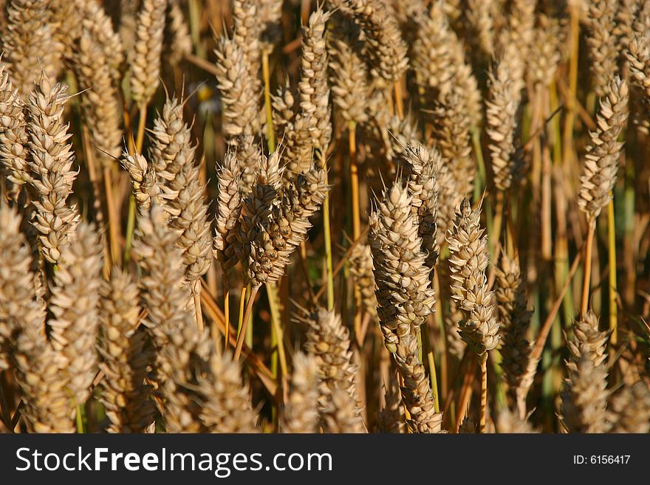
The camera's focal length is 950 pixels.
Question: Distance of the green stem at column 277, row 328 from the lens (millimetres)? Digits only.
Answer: 419

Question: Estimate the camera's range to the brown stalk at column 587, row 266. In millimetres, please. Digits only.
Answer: 419

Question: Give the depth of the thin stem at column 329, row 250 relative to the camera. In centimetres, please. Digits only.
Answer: 42.8

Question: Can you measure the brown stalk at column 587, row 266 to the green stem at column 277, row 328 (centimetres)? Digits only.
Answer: 13.9

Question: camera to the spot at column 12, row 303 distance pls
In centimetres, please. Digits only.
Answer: 31.7

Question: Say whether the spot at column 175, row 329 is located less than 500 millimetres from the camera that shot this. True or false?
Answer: True.

